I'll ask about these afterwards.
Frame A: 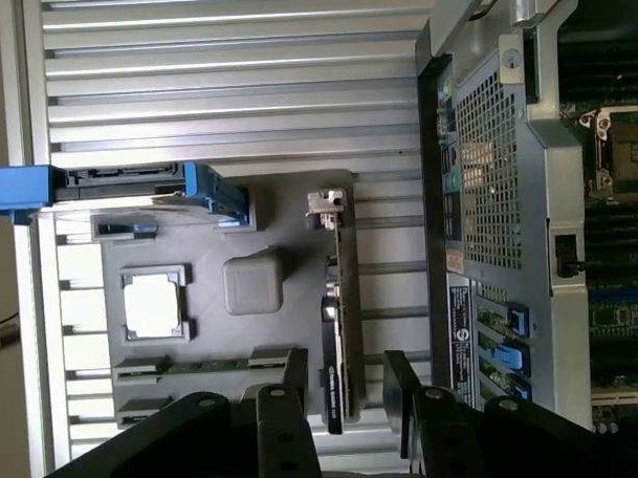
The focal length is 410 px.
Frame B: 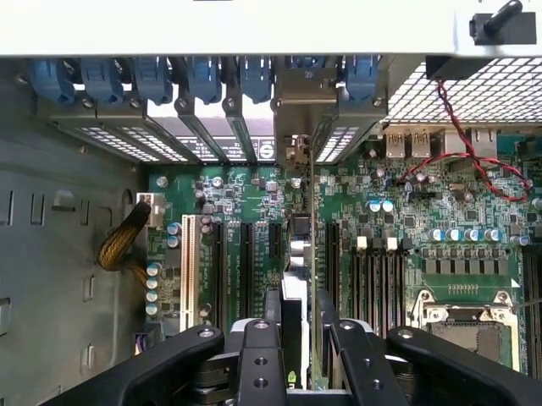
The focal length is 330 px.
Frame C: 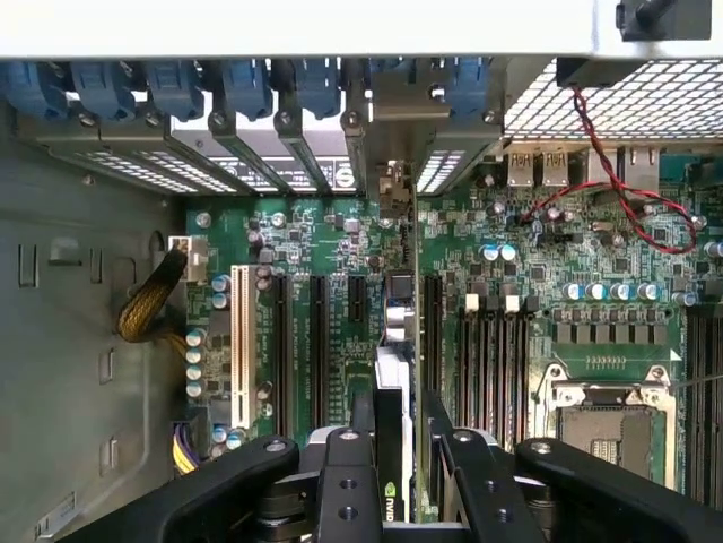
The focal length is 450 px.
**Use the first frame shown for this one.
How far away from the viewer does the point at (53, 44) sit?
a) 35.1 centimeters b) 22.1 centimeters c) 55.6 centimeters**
a

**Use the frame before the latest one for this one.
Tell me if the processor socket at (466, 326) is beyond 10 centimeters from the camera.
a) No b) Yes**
b

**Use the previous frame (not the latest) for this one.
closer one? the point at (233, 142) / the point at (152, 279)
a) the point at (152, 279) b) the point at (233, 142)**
b

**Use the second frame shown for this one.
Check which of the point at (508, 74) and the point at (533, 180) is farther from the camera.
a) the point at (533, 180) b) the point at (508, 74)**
a

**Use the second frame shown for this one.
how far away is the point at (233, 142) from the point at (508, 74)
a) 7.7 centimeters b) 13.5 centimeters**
b

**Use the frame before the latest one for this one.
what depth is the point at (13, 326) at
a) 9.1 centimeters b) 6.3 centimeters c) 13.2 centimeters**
c

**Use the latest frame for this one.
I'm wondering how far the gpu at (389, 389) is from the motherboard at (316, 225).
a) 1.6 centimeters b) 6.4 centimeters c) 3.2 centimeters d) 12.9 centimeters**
d

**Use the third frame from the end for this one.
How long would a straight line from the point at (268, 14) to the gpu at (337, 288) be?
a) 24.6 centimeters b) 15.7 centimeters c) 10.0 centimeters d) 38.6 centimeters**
a

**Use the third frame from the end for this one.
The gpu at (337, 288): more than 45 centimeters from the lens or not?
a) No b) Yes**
a

